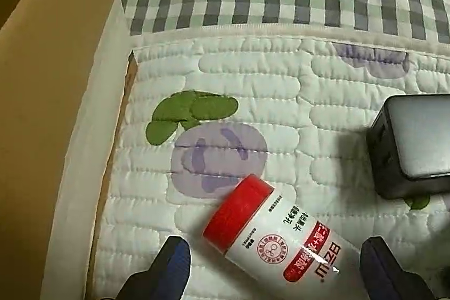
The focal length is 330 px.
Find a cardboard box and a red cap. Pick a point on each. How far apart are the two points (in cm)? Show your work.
Cardboard box: pixel (0, 53), depth ≈ 6.1 cm
Red cap: pixel (246, 199), depth ≈ 12.3 cm
Offset across the image ≈ 7.6 cm
Depth offset = 12.3 - 6.1 = 6.2 cm
Distance = √(offset across the image² + depth offset²) = √(7.6² + 6.2²) = 9.8 cm
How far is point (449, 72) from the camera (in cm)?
17.3
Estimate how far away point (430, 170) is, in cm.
13.0
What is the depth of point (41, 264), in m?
0.085
